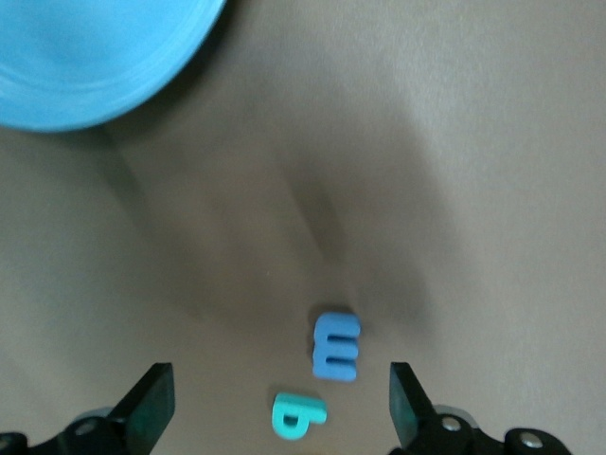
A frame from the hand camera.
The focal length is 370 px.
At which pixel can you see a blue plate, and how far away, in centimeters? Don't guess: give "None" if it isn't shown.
(77, 67), 17 cm

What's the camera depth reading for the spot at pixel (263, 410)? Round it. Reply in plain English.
Relative to the camera, the spot at pixel (263, 410) sits at a depth of 22 cm.

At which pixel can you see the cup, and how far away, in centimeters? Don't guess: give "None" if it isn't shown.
None

